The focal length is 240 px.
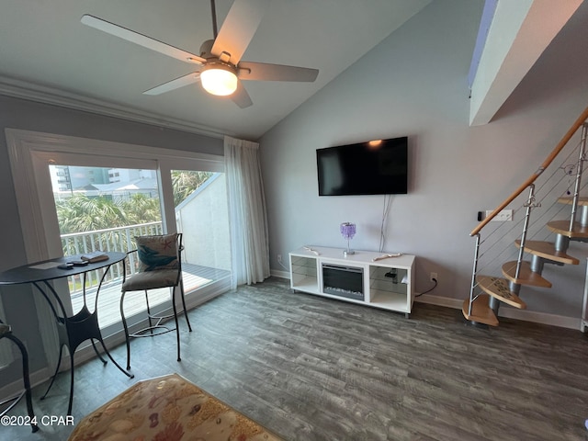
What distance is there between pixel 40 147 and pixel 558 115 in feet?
14.2

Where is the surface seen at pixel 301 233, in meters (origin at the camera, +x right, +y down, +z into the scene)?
(0.12, 0.21, 3.64)

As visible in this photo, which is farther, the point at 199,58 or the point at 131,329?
the point at 131,329

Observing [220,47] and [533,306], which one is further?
[533,306]

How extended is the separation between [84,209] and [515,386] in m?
3.76

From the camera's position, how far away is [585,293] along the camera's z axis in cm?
211

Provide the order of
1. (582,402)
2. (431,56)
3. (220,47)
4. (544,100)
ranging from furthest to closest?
(431,56) → (544,100) → (582,402) → (220,47)

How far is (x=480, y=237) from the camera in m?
2.36

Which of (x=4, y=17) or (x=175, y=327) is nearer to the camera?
(x=4, y=17)

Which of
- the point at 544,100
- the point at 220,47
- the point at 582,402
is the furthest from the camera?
the point at 544,100

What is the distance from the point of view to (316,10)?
2.04 metres

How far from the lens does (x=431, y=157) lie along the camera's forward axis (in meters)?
2.62

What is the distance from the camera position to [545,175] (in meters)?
2.17

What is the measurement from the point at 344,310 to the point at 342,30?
300 centimetres

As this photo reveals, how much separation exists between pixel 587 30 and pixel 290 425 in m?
3.65

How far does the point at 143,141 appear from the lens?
250 centimetres

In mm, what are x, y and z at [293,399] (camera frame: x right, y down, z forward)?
(-3, 1234, 1628)

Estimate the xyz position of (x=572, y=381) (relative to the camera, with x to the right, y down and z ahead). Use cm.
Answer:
(195, 113, 165)

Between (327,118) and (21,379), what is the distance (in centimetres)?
386

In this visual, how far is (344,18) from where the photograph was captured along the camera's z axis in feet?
7.34

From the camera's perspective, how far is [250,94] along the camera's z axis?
2.74 metres

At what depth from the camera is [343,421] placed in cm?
146

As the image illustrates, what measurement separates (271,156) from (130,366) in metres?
3.01
